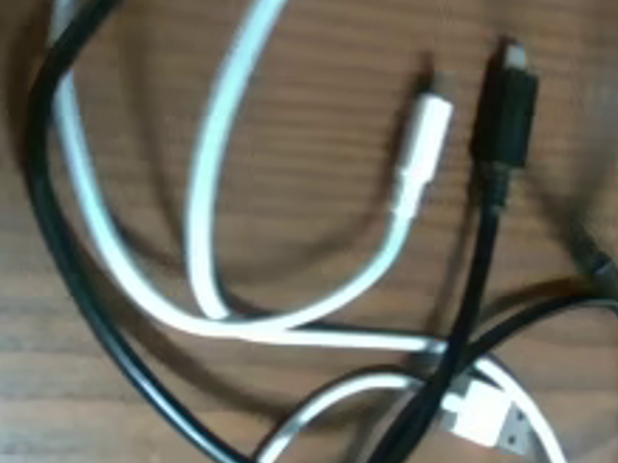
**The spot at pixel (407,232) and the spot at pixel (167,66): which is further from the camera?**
the spot at pixel (407,232)

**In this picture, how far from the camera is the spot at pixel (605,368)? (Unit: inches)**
approx. 10.0 inches

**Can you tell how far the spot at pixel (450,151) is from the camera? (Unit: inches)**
approx. 8.4 inches

